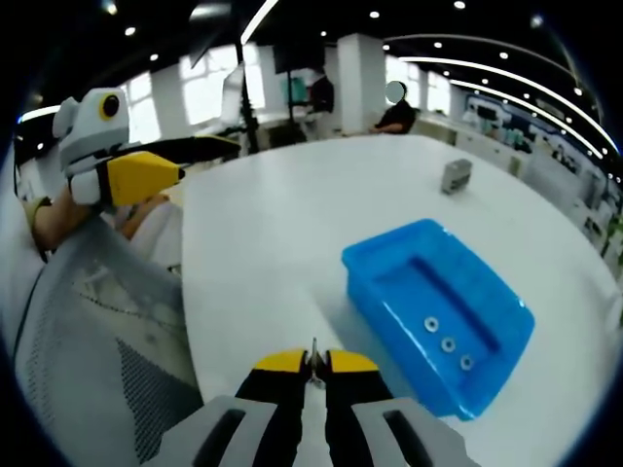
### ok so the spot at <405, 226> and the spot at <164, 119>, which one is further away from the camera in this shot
The spot at <164, 119>.

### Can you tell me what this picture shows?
A wide-angle view of a gripper with yellow-tipped jaws over a white table, with a blue bin holding three small rings, a small grey object and another gripper held by someone on the left.

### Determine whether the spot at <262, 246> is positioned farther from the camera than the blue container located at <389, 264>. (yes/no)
Yes.

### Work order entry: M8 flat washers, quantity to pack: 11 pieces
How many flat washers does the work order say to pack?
The work order says to pack 11 pieces.

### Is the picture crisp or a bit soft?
A bit soft and blurry

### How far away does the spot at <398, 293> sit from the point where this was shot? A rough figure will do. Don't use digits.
Twenty centimetres.

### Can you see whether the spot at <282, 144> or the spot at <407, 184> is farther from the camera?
The spot at <282, 144>.

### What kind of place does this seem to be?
An open-plan office or workspace

